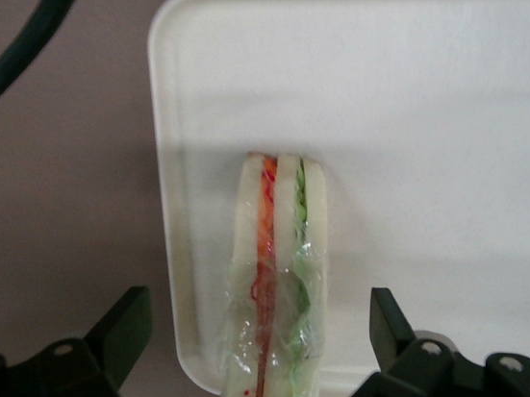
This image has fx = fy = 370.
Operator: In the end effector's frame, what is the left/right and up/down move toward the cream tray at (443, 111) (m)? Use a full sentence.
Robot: To center the cream tray at (443, 111) on the tool axis, the gripper moves 0.099 m right and 0.079 m up.
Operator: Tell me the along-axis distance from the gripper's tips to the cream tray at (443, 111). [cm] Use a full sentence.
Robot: Ignoring sideways offset, the cream tray at (443, 111) is ahead of the fingertips along the gripper's axis by 6.0 cm.
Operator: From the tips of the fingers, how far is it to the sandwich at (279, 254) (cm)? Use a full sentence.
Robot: The distance from the fingertips to the sandwich at (279, 254) is 3.1 cm.
